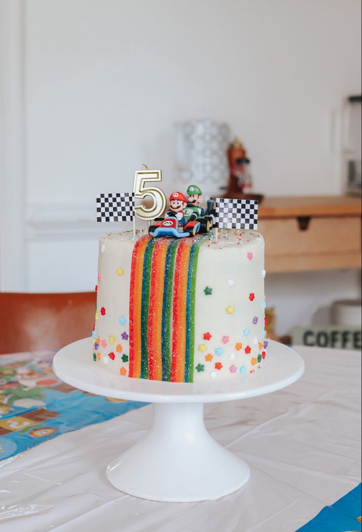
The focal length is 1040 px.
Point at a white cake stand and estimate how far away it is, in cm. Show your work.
Location: (176, 423)
Edges: (55, 372), (291, 383)
Span in the image = sqrt((291 - 55)**2 + (383 - 372)**2) = 236 px
Physical span ~ 28.4 cm
Distance = focal length * physical span / span in the image = 1040 * 28.4 / 236 = 125.2 cm
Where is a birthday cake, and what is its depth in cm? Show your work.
Location: (180, 305)
Edges: (97, 310), (264, 299)
Span in the image = sqrt((264 - 97)**2 + (310 - 299)**2) = 167 px
Physical span ~ 19.9 cm
Distance = focal length * physical span / span in the image = 1040 * 19.9 / 167 = 123.9 cm
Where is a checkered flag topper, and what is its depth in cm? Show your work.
Location: (236, 214)
Edges: (216, 212), (257, 215)
Span in the image = sqrt((257 - 216)**2 + (215 - 212)**2) = 41 px
Physical span ~ 5.1 cm
Distance = focal length * physical span / span in the image = 1040 * 5.1 / 41 = 129.4 cm
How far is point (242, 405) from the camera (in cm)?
157.5
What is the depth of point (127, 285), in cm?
124.4
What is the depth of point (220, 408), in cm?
155.1
